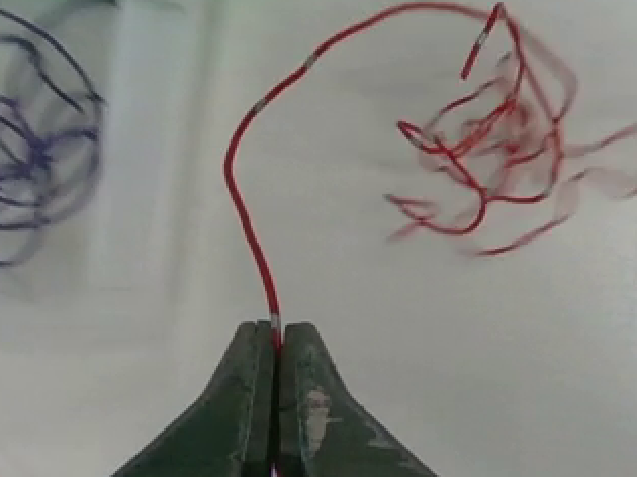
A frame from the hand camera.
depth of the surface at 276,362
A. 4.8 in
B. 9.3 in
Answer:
A.
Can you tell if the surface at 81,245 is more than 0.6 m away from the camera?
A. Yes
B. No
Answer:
B.
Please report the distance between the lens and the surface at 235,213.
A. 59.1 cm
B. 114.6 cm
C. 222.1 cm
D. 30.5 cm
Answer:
D.
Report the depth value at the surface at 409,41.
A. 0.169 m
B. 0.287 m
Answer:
B.
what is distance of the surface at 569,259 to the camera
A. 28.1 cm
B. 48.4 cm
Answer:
A.
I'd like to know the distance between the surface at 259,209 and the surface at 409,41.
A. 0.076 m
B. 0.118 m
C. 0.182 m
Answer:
A.
